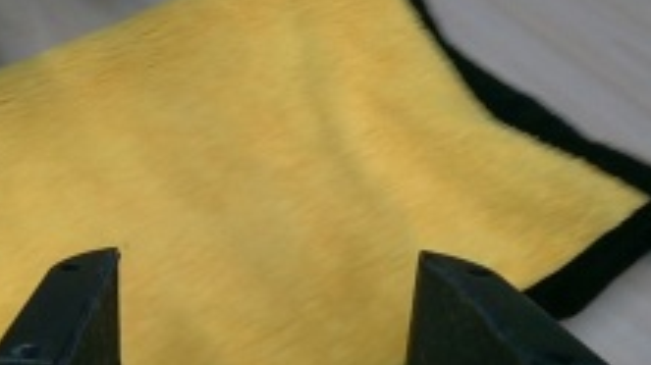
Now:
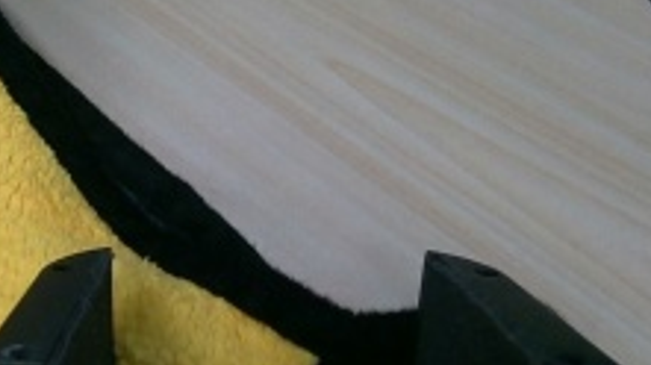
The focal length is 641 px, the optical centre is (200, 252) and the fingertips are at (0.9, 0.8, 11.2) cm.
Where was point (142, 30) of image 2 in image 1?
[473, 2]
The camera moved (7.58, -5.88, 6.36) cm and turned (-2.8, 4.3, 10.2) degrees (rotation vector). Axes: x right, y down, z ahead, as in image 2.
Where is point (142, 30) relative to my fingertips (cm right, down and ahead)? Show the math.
Match in image 1: (473, 2)
Lens distortion: small
Corrected for the turn = (473, 2) rotated by (2.8, -4.3, -10.2) degrees = (373, -68)
Shift in x = 373 - 142 = 231 px
Pixels from centre = 373 - 200 = 173 px
Depth = (focal length * move right - pixels from centre * move ahead) / shift = (641 * 7.58 - 173 * 6.36) / 231 = (4858.78 - 1100.28) / 231 = 3758.5 / 231 = 16.3 cm
Right of the camera = (x - centre x) * depth / focal length = (142 - 200) * 16.3 / 641 = -1.5 cm
Down from the camera = (y - centre y) * depth / focal length = (30 - 252) * 16.3 / 641 = -5.6 cm
Offset = (right, down, depth) - fingertips = (-1.5, -5.6, 16.3) - (0.9, 0.8, 11.2) = (-2.4, -6.4, 5.1) cm
Would closing now pinch that exact spot? no
